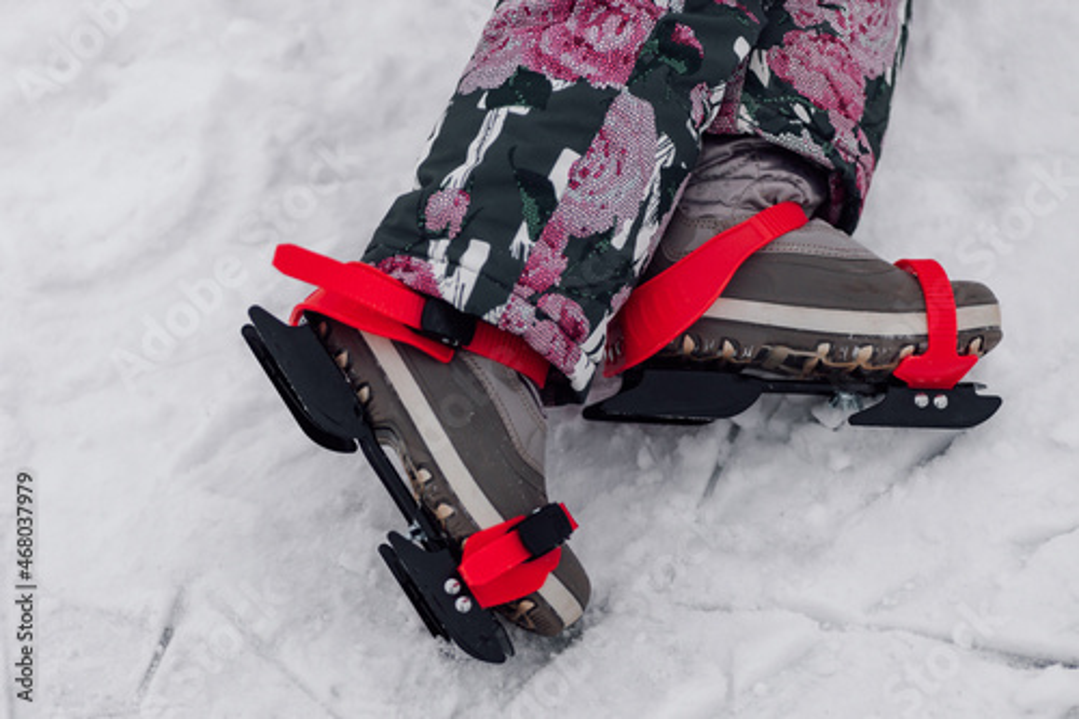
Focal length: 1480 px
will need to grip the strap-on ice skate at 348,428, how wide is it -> 9.9 cm.
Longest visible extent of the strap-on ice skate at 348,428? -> 22.7 cm.
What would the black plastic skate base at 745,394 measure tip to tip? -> 21.8 cm.
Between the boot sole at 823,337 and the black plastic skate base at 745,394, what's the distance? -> 5.0 cm.
